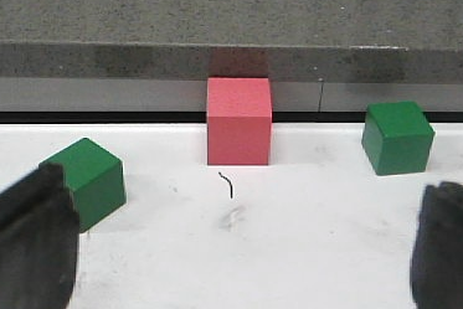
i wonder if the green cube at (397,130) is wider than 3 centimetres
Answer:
yep
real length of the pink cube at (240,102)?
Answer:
around 8.1 centimetres
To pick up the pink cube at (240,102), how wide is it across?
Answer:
around 5.7 centimetres
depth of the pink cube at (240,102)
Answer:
around 55.9 centimetres
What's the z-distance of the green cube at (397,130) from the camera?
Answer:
around 55.3 centimetres
